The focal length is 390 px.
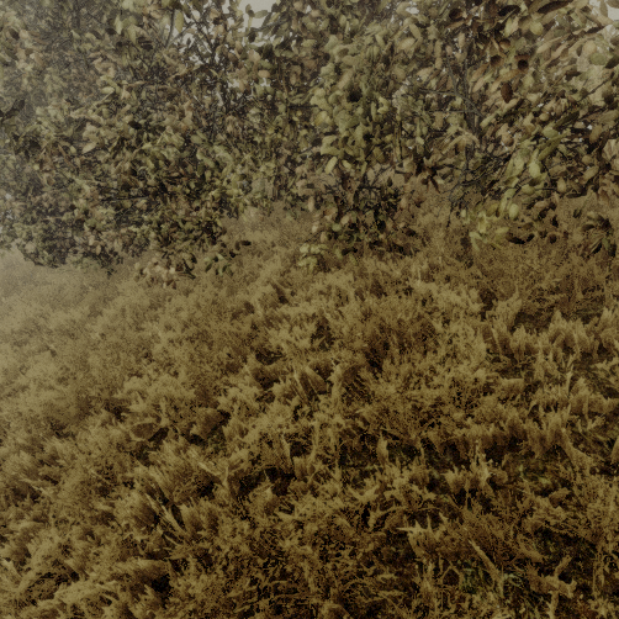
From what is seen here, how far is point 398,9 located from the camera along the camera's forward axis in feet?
12.9

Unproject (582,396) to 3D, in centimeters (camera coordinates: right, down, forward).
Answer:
(201, 64, 282)

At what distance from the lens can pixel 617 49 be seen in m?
3.24

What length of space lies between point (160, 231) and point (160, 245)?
0.20 meters

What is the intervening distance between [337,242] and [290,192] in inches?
41.3

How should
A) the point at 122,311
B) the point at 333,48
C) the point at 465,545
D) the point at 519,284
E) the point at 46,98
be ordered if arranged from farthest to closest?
the point at 46,98, the point at 122,311, the point at 333,48, the point at 519,284, the point at 465,545

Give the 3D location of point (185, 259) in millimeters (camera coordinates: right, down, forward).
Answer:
(-1439, -583, 4678)

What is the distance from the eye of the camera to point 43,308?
282 inches

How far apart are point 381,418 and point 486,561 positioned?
1159 mm

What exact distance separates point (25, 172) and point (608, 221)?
8.24 m

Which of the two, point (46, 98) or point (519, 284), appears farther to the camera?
point (46, 98)

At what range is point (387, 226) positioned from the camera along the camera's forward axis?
15.8 ft

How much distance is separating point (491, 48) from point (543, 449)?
298 centimetres

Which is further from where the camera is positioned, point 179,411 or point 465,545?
point 179,411

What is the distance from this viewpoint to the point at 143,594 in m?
2.69

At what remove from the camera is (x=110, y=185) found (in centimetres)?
459

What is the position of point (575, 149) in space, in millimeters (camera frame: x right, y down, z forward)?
(2546, -1527, 3669)

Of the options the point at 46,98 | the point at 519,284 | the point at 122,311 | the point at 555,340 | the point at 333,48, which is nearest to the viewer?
the point at 555,340

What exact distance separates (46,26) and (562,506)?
7.72 m

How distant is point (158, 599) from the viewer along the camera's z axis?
2836mm

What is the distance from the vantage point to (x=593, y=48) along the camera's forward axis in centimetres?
305

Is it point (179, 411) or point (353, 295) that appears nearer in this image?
point (179, 411)

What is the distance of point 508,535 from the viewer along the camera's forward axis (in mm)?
2269
